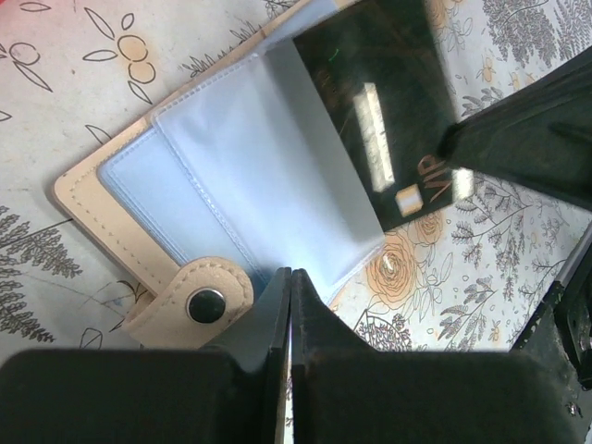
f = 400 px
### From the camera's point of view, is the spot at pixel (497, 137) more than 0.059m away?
Yep

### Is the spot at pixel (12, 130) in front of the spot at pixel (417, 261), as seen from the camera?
Yep

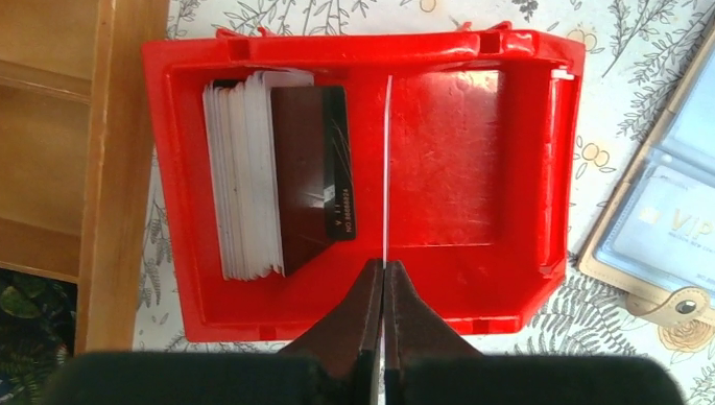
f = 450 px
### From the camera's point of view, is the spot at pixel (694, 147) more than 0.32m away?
Nope

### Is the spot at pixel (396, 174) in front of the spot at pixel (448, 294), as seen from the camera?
Nope

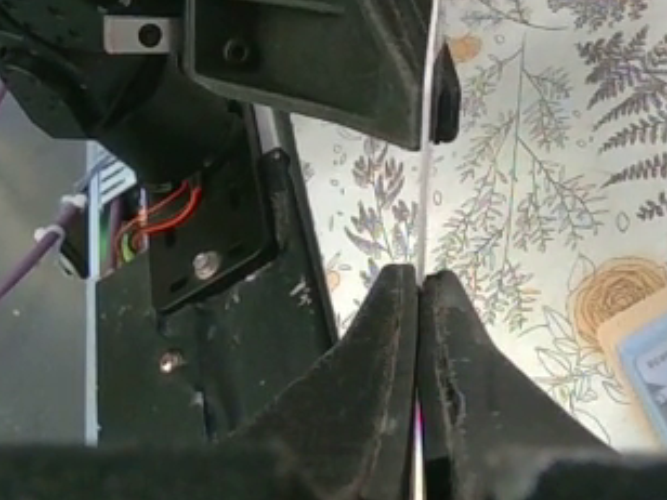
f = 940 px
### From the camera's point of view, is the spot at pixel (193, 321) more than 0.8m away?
Nope

